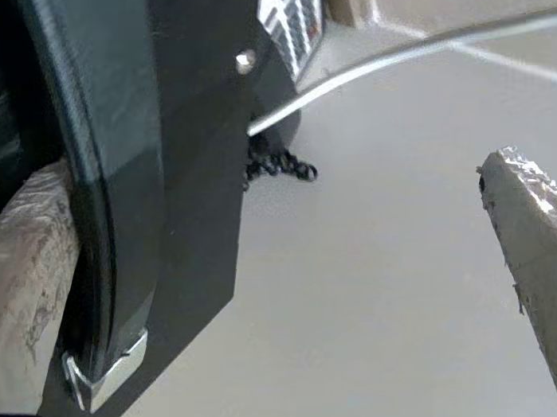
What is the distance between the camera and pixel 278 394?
0.432 meters

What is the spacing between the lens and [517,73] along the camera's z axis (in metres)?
0.441

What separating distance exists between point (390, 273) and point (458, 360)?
83 millimetres

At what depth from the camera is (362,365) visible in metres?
0.421

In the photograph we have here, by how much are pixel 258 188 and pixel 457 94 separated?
0.193 meters

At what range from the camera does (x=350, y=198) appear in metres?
0.457

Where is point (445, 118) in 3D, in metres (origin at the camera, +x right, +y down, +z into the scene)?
(0.143, -0.077, 0.450)

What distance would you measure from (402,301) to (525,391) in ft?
0.349

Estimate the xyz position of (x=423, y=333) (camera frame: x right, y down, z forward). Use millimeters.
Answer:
(114, 99, 415)

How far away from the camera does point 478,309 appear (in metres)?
0.409

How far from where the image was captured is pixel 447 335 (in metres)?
0.410

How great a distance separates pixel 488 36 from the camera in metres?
0.418

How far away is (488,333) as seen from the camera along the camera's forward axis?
15.86 inches

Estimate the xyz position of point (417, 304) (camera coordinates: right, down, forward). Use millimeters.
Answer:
(111, 77, 421)

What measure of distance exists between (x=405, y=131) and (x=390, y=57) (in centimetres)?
7.2

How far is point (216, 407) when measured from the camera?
0.443m

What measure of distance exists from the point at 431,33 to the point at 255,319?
0.290m

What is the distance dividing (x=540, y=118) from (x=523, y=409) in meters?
0.227
